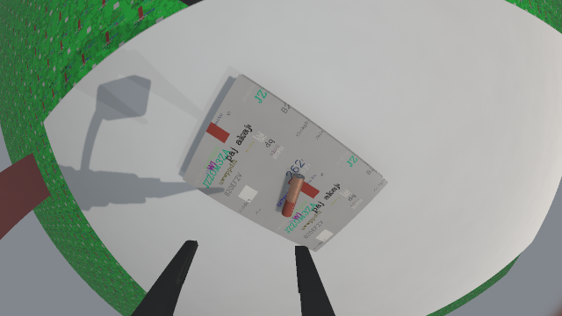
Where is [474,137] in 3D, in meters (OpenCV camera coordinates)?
(0.249, -0.026, 0.176)

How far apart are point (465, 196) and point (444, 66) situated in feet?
0.640

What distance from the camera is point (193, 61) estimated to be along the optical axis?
0.517 ft

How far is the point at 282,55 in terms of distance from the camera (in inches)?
6.15

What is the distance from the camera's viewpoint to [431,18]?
0.130m

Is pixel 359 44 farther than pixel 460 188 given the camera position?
No

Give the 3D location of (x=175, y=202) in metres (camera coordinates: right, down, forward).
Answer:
(-0.127, 0.053, 0.218)

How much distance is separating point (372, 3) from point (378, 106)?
0.323ft

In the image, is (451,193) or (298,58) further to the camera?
(451,193)

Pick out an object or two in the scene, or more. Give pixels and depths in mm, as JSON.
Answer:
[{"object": "battery", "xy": [292, 194], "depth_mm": 179}, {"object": "book", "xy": [267, 162], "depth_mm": 179}]

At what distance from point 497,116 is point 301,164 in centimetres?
28.9

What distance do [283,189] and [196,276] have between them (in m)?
0.241

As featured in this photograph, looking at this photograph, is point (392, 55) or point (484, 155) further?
point (484, 155)

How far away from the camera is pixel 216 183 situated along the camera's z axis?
18.9 cm

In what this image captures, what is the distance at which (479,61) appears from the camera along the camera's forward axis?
0.454ft

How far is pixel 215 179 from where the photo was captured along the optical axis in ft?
0.615

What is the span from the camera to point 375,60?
15.4cm

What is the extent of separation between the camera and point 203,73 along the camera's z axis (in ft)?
0.532
